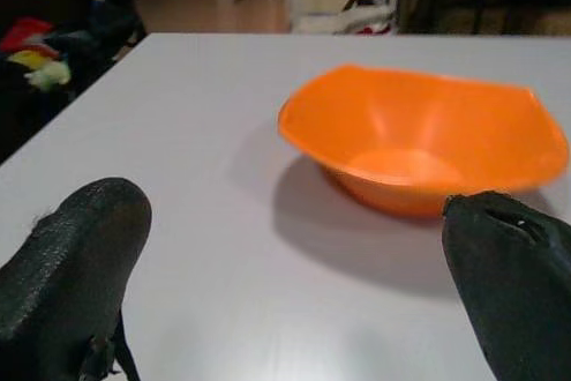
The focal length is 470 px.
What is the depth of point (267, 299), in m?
0.257
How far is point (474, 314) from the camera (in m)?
0.090
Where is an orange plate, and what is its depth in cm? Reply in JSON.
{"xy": [410, 139], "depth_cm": 37.2}
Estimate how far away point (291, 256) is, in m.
0.286
